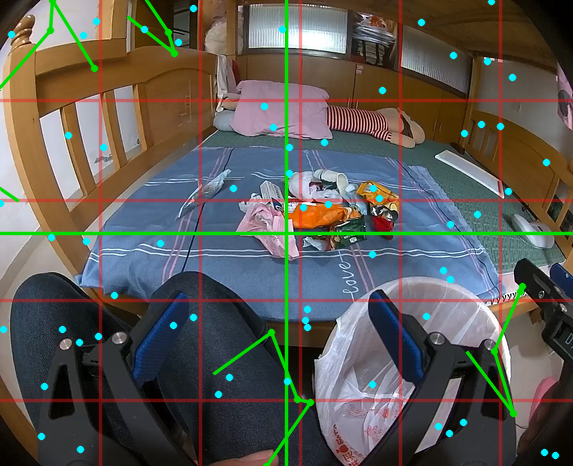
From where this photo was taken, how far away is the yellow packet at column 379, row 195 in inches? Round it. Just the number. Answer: 19
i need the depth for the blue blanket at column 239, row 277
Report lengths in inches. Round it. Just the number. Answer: 14
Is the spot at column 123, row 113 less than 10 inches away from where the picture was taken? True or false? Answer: False
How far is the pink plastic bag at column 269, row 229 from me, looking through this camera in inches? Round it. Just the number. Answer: 15
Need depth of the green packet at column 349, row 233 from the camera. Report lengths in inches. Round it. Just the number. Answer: 17
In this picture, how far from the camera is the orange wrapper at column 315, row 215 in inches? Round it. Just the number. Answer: 17
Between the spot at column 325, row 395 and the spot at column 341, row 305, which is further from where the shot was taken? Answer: spot at column 341, row 305
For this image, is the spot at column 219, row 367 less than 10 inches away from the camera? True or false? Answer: True
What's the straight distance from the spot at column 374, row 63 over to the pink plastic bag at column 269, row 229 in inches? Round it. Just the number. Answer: 67
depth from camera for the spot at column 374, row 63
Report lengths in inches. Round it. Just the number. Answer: 48
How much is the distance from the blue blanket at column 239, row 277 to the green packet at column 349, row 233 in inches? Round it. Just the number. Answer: 9
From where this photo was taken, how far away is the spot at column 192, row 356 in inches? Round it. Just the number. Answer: 7
